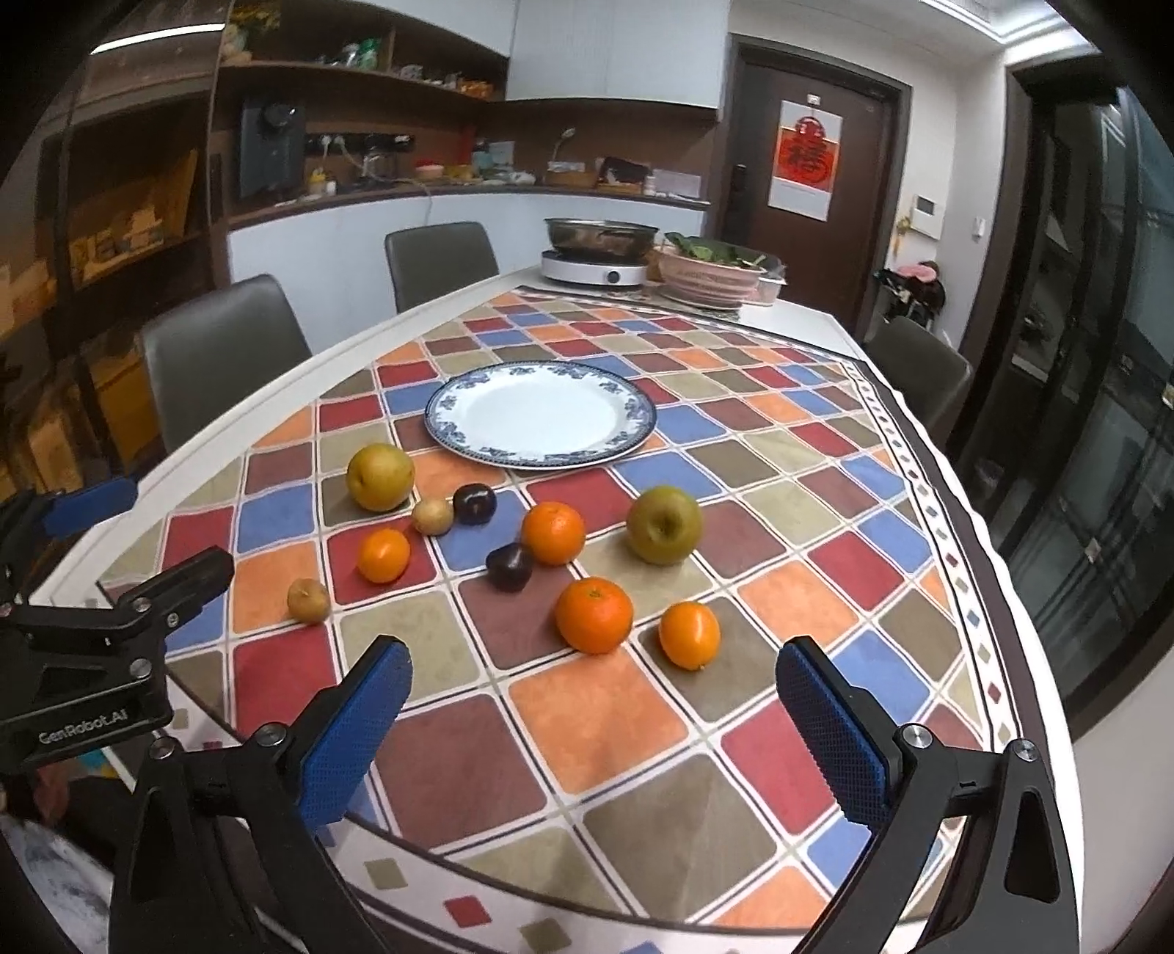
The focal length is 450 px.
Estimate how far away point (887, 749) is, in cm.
6.0
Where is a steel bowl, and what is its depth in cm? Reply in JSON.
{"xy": [580, 240], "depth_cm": 85.5}
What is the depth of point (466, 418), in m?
0.410
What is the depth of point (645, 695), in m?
0.217
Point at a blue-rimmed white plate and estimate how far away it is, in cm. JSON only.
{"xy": [527, 415], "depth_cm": 42.5}
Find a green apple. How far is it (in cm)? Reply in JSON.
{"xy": [666, 518], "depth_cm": 26.9}
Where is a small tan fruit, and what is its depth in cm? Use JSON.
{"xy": [307, 601], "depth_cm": 21.3}
